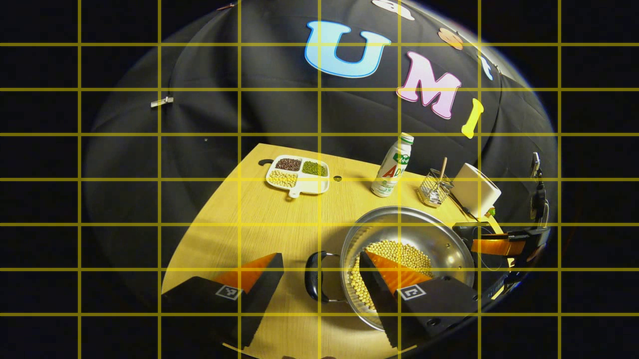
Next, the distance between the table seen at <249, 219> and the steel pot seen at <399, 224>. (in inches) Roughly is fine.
Roughly 11 inches.
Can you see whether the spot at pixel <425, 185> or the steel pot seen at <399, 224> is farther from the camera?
The spot at pixel <425, 185> is the more distant one.
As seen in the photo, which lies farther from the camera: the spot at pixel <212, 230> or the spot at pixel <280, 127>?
The spot at pixel <280, 127> is further away.
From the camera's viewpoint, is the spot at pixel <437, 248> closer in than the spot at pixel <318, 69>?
yes
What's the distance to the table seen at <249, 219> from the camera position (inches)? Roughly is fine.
It's 11 inches away.
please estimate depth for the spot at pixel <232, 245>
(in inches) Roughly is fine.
Its depth is about 9 inches.
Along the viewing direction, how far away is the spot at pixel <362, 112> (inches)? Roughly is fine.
About 21 inches from the camera.
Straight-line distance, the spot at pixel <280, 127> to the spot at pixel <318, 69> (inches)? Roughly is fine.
Estimated: 11 inches.
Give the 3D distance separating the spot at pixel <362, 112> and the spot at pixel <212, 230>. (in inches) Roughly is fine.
Estimated: 25 inches.
